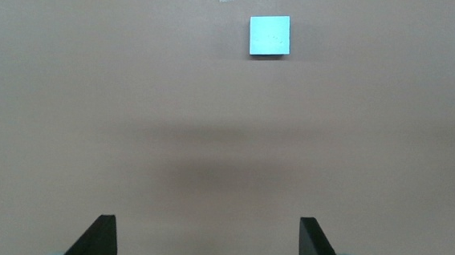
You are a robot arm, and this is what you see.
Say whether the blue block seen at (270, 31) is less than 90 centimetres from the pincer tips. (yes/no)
Yes
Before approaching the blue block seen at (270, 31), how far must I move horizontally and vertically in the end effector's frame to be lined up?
7.6 centimetres right, 15.1 centimetres up
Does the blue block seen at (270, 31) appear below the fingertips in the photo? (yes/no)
No
